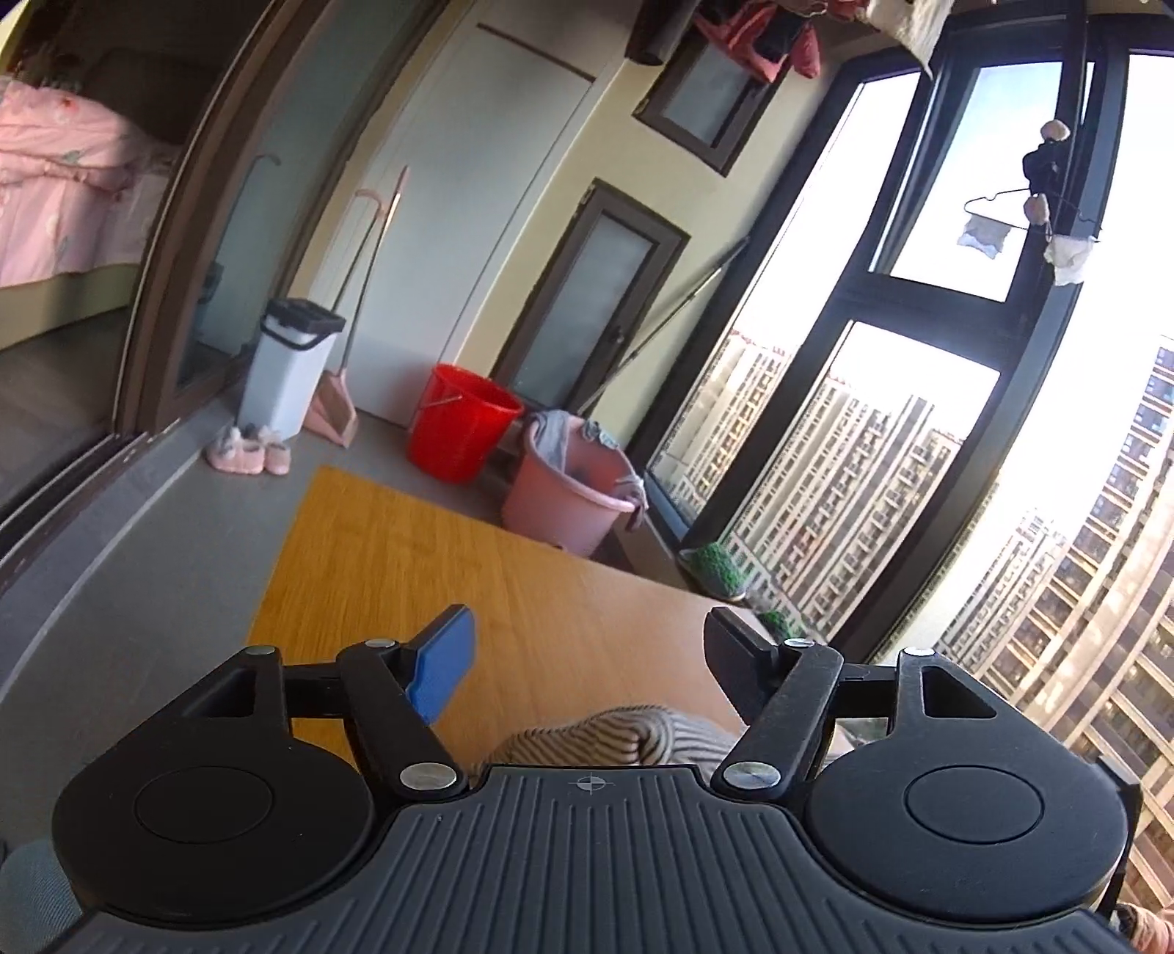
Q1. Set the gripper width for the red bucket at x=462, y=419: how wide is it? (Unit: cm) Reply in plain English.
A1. The width of the red bucket at x=462, y=419 is 29.3 cm.

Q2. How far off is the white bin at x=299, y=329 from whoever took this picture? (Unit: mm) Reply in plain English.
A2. The camera is separated from the white bin at x=299, y=329 by 1257 mm.

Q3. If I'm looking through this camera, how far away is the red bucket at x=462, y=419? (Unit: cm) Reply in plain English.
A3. From where the picture was taken, the red bucket at x=462, y=419 is about 171.9 cm away.

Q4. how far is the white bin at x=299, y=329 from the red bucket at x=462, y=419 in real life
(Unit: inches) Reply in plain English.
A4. A string stretched from the red bucket at x=462, y=419 to the white bin at x=299, y=329 would measure 24.3 in.

